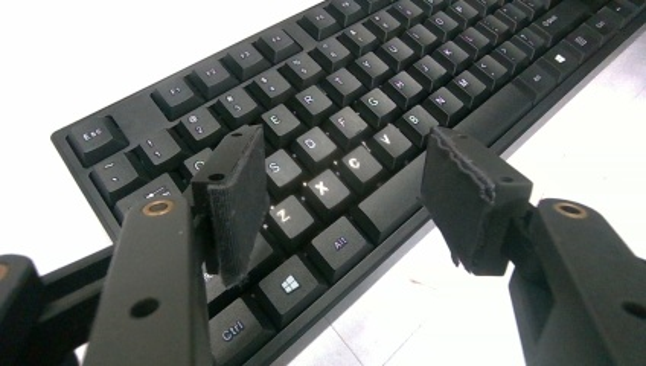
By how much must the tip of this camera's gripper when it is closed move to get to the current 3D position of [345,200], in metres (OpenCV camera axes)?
(0.004, 0.012, 0.025)

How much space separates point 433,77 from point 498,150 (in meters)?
0.047

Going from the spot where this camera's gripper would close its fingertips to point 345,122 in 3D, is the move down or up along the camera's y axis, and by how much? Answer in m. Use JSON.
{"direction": "up", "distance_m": 0.022}

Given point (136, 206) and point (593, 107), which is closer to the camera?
point (136, 206)

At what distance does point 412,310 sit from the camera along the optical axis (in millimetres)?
133

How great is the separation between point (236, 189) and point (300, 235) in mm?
50

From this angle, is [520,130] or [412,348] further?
[520,130]

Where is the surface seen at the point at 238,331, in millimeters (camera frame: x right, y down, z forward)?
(-28, 49, 109)

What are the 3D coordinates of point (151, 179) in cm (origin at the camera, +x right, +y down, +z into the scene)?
(-7.0, -0.2, 13.3)

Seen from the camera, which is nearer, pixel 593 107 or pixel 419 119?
pixel 419 119

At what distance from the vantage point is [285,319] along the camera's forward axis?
113mm

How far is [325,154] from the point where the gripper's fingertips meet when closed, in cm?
3.3

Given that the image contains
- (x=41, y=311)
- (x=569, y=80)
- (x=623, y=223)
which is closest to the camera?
(x=41, y=311)

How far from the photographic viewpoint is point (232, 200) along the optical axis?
0.077m

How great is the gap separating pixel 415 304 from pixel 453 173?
0.070m

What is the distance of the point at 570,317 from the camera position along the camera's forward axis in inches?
2.05

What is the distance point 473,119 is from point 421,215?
0.187 ft

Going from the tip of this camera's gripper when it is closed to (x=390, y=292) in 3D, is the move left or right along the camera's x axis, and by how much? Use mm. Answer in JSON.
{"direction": "right", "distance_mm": 23}

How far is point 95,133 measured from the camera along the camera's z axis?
0.443 feet

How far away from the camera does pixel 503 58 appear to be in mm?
177

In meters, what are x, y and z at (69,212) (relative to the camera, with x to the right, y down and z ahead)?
(-0.109, 0.013, 0.141)

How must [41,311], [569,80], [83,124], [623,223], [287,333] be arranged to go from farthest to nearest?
[569,80] → [623,223] → [83,124] → [287,333] → [41,311]

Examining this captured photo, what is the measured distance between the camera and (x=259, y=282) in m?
0.116

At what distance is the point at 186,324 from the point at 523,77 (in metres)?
0.191

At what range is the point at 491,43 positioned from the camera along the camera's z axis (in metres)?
0.184

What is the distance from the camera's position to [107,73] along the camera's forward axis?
17.6 cm
